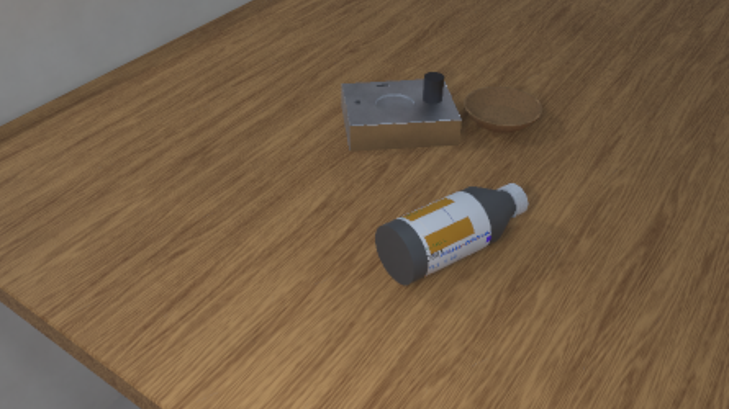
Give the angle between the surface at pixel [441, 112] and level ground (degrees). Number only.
2
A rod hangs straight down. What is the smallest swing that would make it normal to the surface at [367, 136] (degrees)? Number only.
90
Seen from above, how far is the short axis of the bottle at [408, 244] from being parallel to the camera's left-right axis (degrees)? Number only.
54
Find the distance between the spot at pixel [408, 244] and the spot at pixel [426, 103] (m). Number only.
0.257
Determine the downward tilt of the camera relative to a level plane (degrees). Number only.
39
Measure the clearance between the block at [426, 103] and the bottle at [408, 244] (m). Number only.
0.120
